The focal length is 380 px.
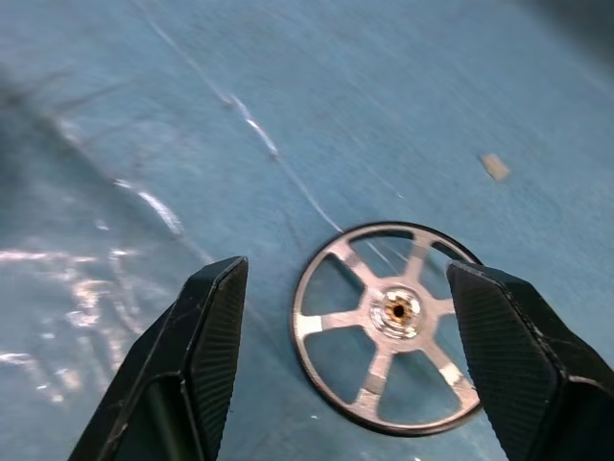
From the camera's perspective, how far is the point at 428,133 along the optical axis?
8.55 inches

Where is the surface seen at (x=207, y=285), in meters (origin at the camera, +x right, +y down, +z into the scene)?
(-0.020, 0.011, 0.080)

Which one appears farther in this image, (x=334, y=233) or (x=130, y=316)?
(x=334, y=233)

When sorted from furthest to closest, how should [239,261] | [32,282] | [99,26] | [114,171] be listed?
[99,26]
[114,171]
[32,282]
[239,261]

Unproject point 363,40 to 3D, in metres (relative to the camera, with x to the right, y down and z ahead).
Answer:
(0.039, -0.122, 0.240)

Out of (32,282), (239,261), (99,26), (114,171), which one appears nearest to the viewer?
(239,261)

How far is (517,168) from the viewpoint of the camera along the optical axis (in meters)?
0.220

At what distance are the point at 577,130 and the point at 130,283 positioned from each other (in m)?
0.284

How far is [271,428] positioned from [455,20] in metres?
0.287

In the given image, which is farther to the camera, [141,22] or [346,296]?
[141,22]

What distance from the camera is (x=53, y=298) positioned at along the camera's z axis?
0.473 feet

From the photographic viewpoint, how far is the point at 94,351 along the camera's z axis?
14.0 centimetres

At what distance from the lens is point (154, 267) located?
157mm

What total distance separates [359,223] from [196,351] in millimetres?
129

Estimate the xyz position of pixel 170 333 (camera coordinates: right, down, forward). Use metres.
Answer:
(-0.024, 0.018, 0.068)

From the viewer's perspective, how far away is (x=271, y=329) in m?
0.153

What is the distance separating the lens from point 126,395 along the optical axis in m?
0.058

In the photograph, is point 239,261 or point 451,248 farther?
point 451,248

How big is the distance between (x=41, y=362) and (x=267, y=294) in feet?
0.281

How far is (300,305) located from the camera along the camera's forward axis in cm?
15.8

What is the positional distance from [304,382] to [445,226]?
4.09 inches

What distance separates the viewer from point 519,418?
0.069 metres

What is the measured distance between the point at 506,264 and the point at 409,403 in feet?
0.291
